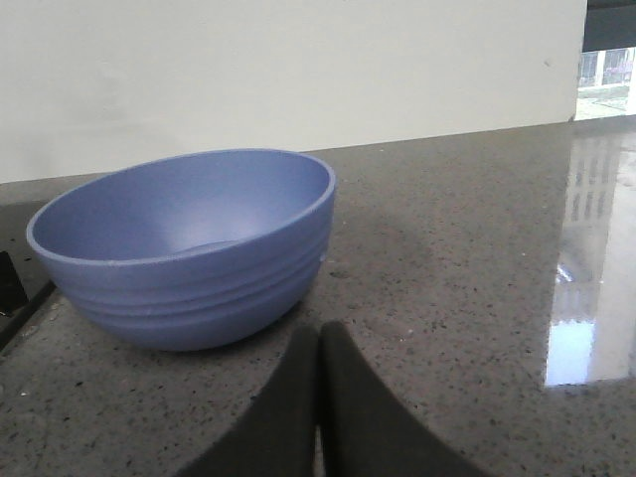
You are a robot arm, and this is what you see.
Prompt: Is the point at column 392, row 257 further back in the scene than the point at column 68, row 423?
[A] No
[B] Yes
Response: [B]

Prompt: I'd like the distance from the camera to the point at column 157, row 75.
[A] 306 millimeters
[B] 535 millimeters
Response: [B]

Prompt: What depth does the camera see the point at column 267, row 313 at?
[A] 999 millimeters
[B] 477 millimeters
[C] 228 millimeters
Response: [C]

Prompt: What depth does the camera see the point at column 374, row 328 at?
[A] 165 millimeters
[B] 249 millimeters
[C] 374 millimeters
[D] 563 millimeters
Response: [B]

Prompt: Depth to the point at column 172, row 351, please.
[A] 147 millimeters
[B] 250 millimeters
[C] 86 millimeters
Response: [B]

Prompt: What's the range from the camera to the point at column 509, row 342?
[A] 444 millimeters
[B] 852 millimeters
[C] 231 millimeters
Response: [C]

